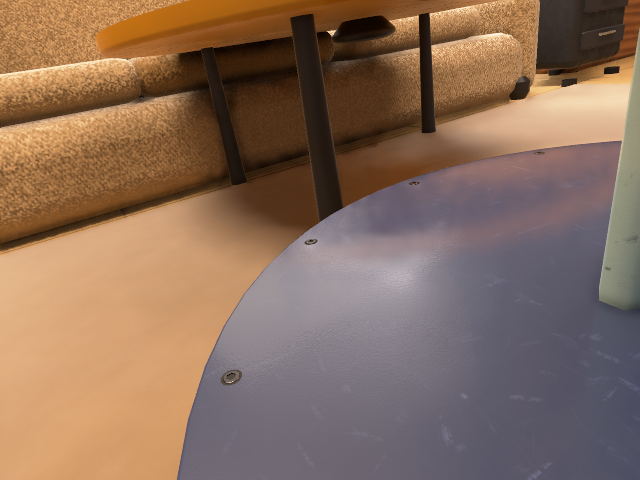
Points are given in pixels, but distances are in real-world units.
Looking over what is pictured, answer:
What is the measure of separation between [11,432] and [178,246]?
1.569 ft

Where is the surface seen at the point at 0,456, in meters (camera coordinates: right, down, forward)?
(-0.346, 0.234, 0.451)

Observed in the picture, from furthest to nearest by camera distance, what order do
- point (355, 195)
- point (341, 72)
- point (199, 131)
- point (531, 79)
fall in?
point (531, 79)
point (341, 72)
point (199, 131)
point (355, 195)

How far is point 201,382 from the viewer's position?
16.5 centimetres

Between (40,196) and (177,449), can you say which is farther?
(40,196)

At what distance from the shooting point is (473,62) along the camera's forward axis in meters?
1.765

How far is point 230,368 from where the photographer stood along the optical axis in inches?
6.67

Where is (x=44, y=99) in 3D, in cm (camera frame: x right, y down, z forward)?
(-75.1, -38.3, 113.5)

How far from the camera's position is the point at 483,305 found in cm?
18.2

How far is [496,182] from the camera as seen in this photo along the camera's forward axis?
1.029 ft

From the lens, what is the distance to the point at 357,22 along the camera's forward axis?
38.52 inches

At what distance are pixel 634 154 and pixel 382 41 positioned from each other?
5.409 feet

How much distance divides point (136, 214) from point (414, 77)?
114.4 centimetres

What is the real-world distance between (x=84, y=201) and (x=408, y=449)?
4.201ft

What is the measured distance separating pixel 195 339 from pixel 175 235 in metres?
0.440

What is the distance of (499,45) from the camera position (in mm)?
1832

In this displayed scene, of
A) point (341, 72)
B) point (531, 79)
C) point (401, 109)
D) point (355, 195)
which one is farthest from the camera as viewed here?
point (531, 79)

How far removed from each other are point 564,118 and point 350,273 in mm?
1510

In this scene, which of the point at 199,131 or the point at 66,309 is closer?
the point at 66,309

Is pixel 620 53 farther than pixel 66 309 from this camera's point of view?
Yes

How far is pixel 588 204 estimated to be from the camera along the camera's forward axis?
0.841 feet

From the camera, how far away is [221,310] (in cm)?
64.9

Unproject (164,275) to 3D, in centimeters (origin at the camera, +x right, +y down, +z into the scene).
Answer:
(-29.5, 6.7, 79.0)
